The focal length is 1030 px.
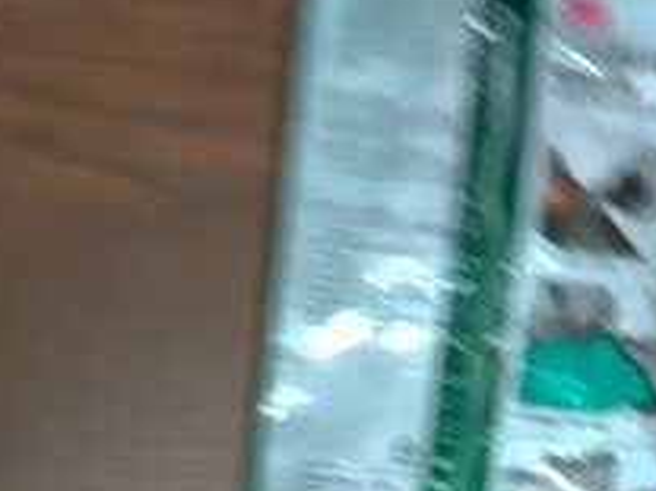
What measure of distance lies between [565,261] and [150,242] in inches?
4.95

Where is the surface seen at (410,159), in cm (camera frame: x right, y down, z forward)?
(2.6, -2.6, 30.9)

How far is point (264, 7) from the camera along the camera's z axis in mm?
321

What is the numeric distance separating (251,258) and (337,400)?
0.167 ft

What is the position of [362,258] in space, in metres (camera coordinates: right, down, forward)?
(0.012, 0.004, 0.312)

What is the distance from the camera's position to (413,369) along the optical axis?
0.311m

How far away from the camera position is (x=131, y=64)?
323 millimetres

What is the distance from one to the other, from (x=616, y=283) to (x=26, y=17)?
0.634ft

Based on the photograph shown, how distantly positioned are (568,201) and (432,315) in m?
0.053

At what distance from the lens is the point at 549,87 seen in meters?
0.305

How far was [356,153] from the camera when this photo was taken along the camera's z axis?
0.312 m

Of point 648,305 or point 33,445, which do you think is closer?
point 648,305

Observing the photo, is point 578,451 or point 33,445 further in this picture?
point 33,445

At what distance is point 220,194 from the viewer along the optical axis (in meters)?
0.323

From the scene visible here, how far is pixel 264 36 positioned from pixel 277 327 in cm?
8.9

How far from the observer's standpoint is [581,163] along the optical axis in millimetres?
303

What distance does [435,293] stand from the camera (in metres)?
0.309

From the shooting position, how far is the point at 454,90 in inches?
12.09

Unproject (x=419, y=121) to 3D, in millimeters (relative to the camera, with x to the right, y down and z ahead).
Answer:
(28, -37, 308)

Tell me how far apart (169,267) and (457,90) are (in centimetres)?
10.3
